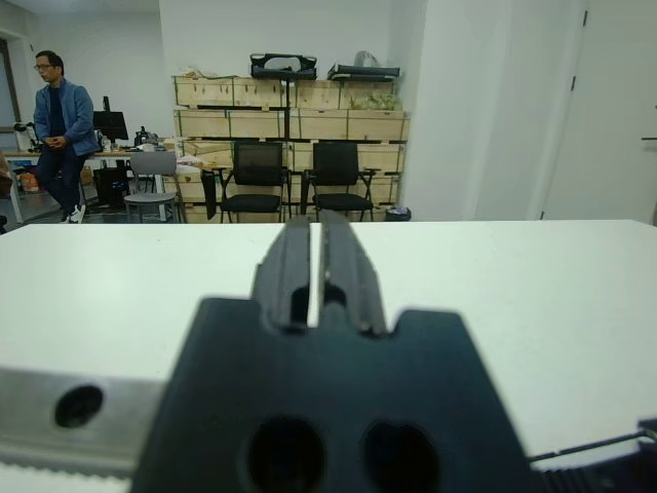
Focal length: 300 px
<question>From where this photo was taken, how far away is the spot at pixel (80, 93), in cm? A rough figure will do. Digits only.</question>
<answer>245</answer>
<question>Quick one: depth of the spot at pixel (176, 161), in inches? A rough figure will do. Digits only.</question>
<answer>95</answer>
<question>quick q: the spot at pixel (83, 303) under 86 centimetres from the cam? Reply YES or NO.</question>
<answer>YES.</answer>
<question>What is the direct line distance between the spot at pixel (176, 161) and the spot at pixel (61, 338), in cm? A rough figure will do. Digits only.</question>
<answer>240</answer>
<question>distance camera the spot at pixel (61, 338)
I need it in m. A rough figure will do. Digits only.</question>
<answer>0.29</answer>
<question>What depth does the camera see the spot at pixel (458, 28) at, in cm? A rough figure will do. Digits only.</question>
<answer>217</answer>
